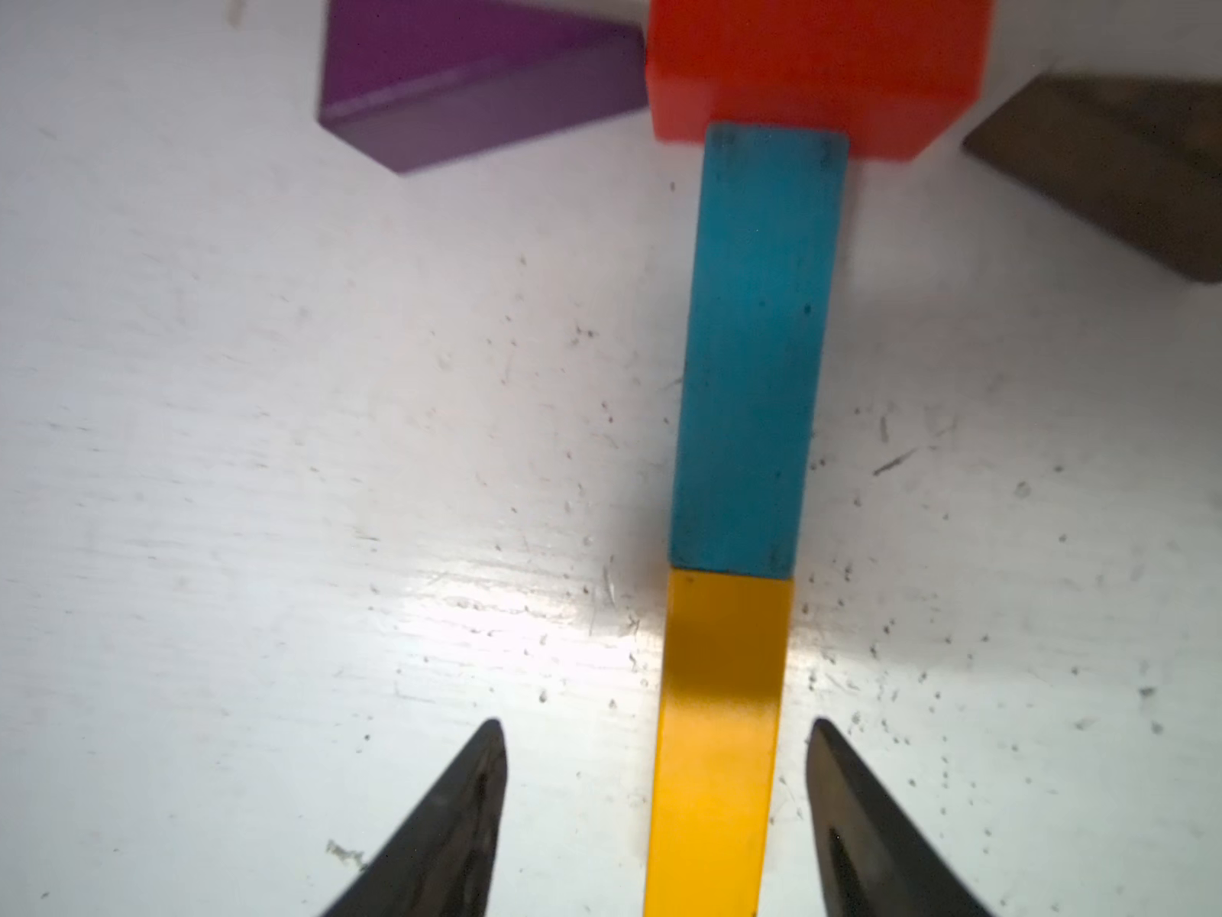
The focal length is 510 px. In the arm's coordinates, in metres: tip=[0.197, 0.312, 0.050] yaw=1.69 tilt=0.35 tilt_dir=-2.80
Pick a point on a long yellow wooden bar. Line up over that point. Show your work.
Long yellow wooden bar: at (722, 716)
Where the gripper would land: (670, 666)
Gap right in the image ≈ 0.013 m
Gap up in the image ≈ -0.012 m
Image right, in the arm's axes = (cos(yaw), sin(yaw)) = (cos(1.69), sin(1.69)) = (-0.119, 0.993)
Image up, in the arm's axes = (-sin(yaw), cos(yaw)) = (-0.993, -0.119)
Move = gap right * image right + gap up * image up = 0.013 * (-0.119, 0.993) + (-0.012) * (-0.993, -0.119) = (0.010, 0.014) m
Goal = tip + move = (0.197, 0.312) + (0.010, 0.014) = (0.207, 0.326) m
Distance to move = sqrt(0.010^2 + 0.014^2) = 0.017 m
Lined up already (within 0.02 m)? 0.017 < 0.02, so yes
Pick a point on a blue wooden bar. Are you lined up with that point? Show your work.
Blue wooden bar: at (758, 350)
Where the gripper would land: (670, 666)
Gap right in the image ≈ 0.018 m
Gap up in the image ≈ 0.069 m
Image right, in the arm's axes = (cos(yaw), sin(yaw)) = (cos(1.69), sin(1.69)) = (-0.119, 0.993)
Image up, in the arm's axes = (-sin(yaw), cos(yaw)) = (-0.993, -0.119)
Move = gap right * image right + gap up * image up = 0.018 * (-0.119, 0.993) + 0.069 * (-0.993, -0.119) = (-0.071, 0.010) m
Goal = tip + move = (0.197, 0.312) + (-0.071, 0.010) = (0.126, 0.322) m
Distance to move = sqrt((-0.071)^2 + 0.010^2) = 0.072 m
Lined up (within 0.02 m)? 0.072 >= 0.02, so no
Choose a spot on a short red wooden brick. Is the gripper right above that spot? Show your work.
Short red wooden brick: at (816, 63)
Where the gripper would land: (670, 666)
Gap right in the image ≈ 0.025 m
Gap up in the image ≈ 0.115 m
Image right, in the arm's axes = (cos(yaw), sin(yaw)) = (cos(1.69), sin(1.69)) = (-0.119, 0.993)
Image up, in the arm's axes = (-sin(yaw), cos(yaw)) = (-0.993, -0.119)
Move = gap right * image right + gap up * image up = 0.025 * (-0.119, 0.993) + 0.115 * (-0.993, -0.119) = (-0.117, 0.011) m
Goal = tip + move = (0.197, 0.312) + (-0.117, 0.011) = (0.080, 0.323) m
Distance to move = sqrt((-0.117)^2 + 0.011^2) = 0.118 m
Lined up (within 0.02 m)? 0.118 >= 0.02, so no
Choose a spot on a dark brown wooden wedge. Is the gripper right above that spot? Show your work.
Dark brown wooden wedge: at (1198, 174)
Where the gripper would land: (670, 666)
Gap right in the image ≈ 0.095 m
Gap up in the image ≈ 0.098 m
Image right, in the arm's axes = (cos(yaw), sin(yaw)) = (cos(1.69), sin(1.69)) = (-0.119, 0.993)
Image up, in the arm's axes = (-sin(yaw), cos(yaw)) = (-0.993, -0.119)
Move = gap right * image right + gap up * image up = 0.095 * (-0.119, 0.993) + 0.098 * (-0.993, -0.119) = (-0.109, 0.083) m
Goal = tip + move = (0.197, 0.312) + (-0.109, 0.083) = (0.088, 0.395) m
Distance to move = sqrt((-0.109)^2 + 0.083^2) = 0.137 m
Lined up (within 0.02 m)? 0.137 >= 0.02, so no
